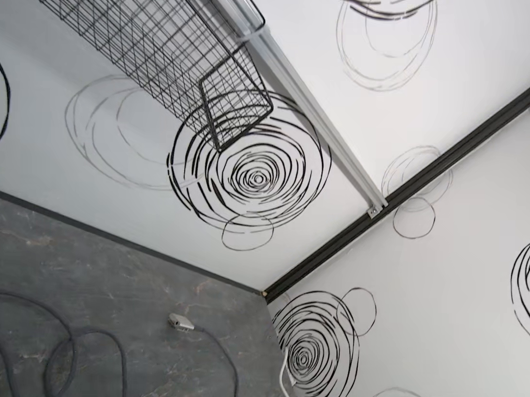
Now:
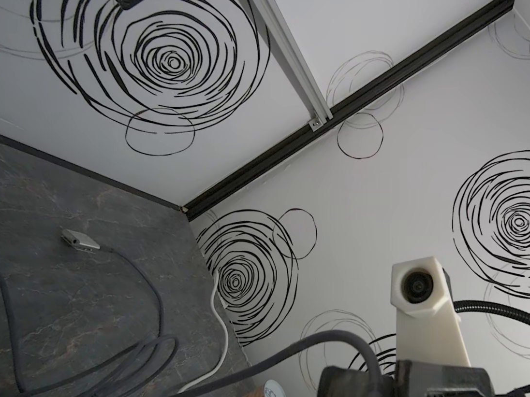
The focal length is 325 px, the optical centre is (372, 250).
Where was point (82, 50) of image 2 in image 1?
[196, 180]
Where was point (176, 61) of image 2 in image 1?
[260, 177]
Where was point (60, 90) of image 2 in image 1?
[180, 209]
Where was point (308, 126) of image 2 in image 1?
[367, 214]
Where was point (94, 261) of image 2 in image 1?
[189, 339]
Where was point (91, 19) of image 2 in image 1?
[204, 158]
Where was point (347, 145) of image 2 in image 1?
[402, 227]
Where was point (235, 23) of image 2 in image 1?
[303, 144]
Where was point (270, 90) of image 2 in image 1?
[333, 189]
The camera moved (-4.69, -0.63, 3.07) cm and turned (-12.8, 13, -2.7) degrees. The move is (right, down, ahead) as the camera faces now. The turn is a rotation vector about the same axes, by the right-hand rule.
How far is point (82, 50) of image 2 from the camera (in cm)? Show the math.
Match in image 1: (196, 180)
Lens distortion: small, but non-square pixels can throw off triangulation
Estimated depth ≈ 45.5 cm
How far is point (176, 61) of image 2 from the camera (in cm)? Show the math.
Match in image 1: (260, 177)
Lens distortion: small, but non-square pixels can throw off triangulation
Estimated depth ≈ 53.6 cm
